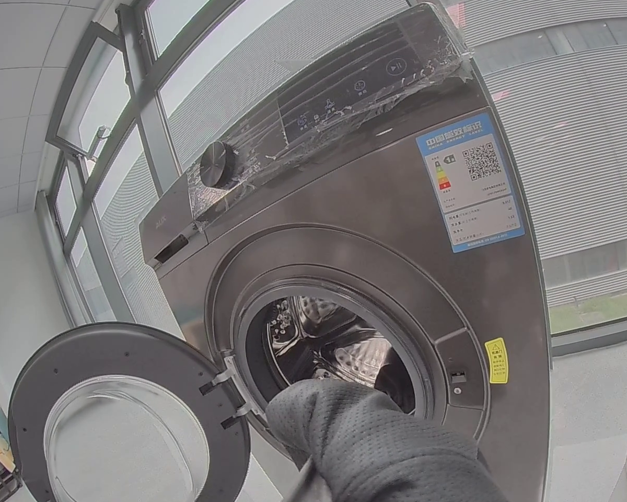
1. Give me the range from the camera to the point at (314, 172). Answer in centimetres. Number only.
28.2
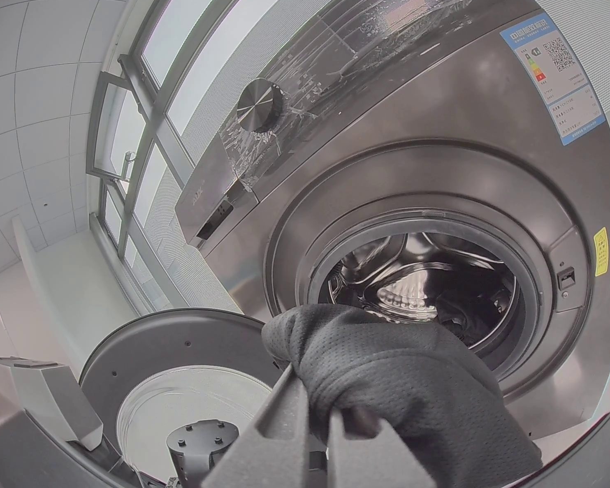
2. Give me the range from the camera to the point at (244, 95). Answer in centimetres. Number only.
20.1
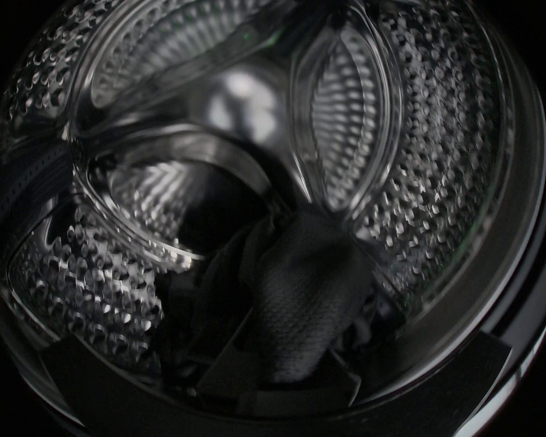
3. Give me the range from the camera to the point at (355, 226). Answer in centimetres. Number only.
24.8
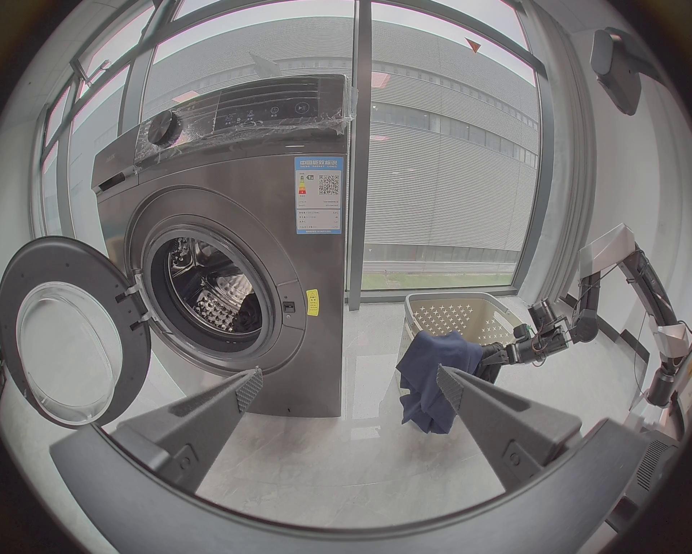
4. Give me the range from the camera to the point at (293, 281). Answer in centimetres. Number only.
30.3
